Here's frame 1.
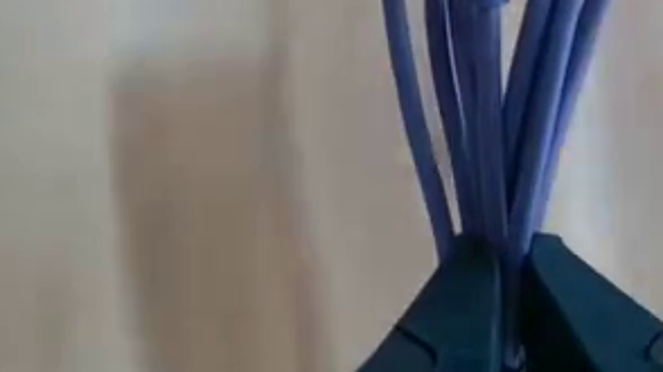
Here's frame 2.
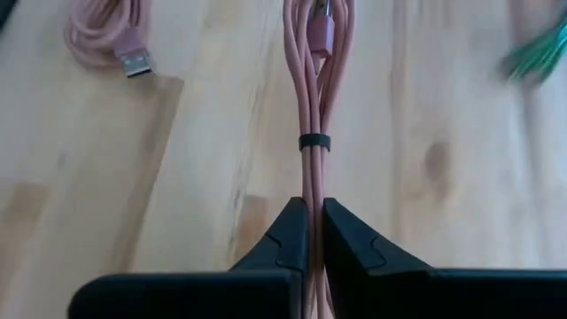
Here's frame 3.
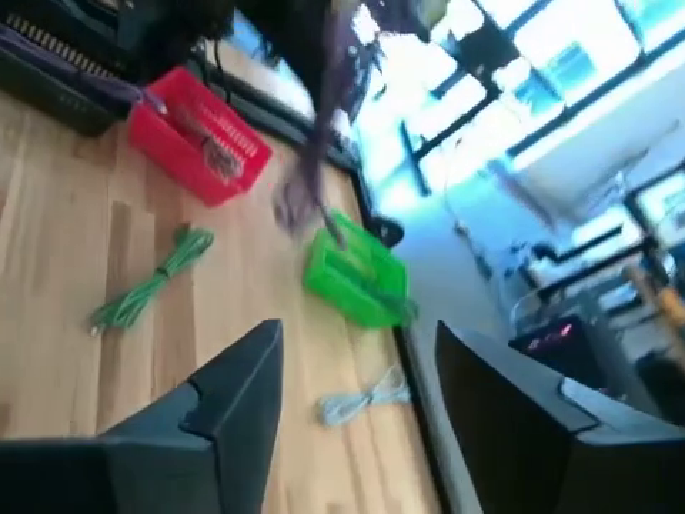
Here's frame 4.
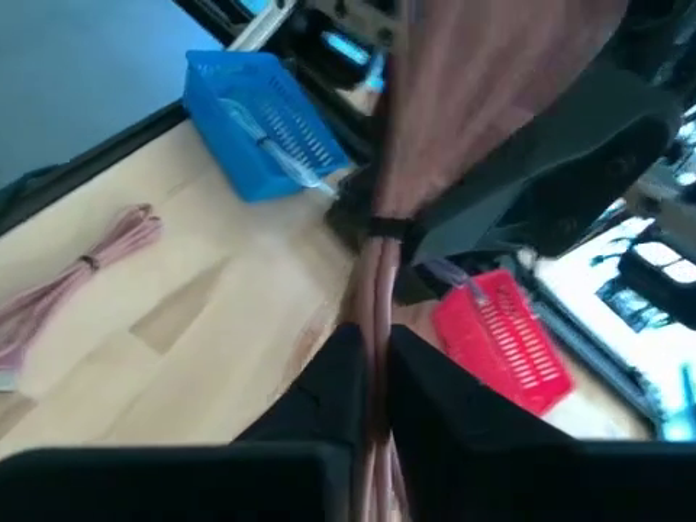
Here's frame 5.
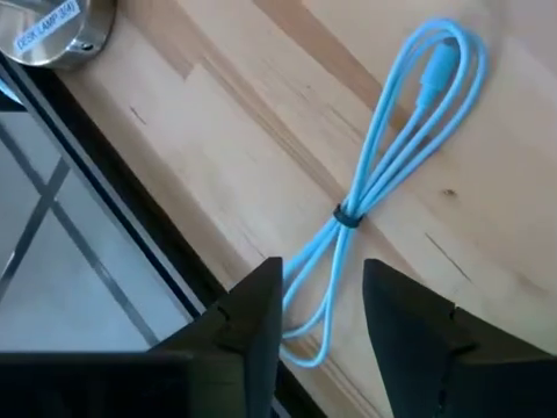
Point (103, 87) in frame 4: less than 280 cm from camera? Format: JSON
{"result": true}
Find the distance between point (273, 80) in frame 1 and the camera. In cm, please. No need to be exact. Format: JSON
{"result_cm": 19}
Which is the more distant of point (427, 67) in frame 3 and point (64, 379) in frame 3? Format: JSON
{"result": "point (427, 67) in frame 3"}
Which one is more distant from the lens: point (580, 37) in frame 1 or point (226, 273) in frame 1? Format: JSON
{"result": "point (226, 273) in frame 1"}
